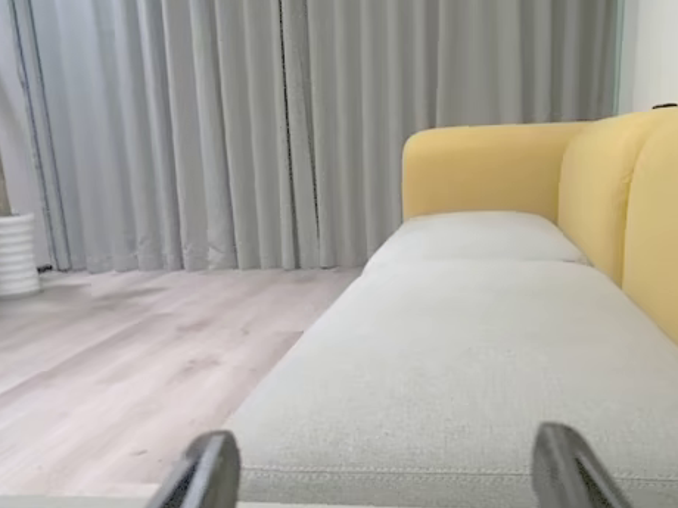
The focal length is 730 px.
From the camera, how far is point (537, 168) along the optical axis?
2.763 meters

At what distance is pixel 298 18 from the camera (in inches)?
147.68

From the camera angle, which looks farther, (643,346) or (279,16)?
(279,16)

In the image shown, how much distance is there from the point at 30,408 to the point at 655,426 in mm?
1640

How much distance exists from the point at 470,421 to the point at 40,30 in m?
3.877

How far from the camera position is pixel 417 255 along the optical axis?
1.749 m

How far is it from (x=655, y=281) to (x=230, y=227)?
9.555 ft

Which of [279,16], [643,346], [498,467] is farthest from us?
[279,16]

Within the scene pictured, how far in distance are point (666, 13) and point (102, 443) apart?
2.260m

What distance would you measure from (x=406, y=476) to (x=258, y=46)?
3411 millimetres

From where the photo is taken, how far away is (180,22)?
384.7 cm

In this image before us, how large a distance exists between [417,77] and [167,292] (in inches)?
61.70

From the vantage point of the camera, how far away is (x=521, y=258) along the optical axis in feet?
5.421

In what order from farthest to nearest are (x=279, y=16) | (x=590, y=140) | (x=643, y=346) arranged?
(x=279, y=16) → (x=590, y=140) → (x=643, y=346)

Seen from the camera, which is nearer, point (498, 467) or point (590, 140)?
point (498, 467)

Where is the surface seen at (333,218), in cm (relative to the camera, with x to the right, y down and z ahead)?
(-2.3, -17.0, 384.4)

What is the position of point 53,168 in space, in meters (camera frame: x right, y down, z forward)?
(-1.494, -0.430, 4.053)

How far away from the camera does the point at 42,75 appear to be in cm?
399.4

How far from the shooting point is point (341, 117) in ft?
12.384

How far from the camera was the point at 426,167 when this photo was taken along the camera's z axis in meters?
2.914

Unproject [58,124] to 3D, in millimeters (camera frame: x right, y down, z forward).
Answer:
(-1441, -646, 4014)

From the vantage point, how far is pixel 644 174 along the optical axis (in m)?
1.420
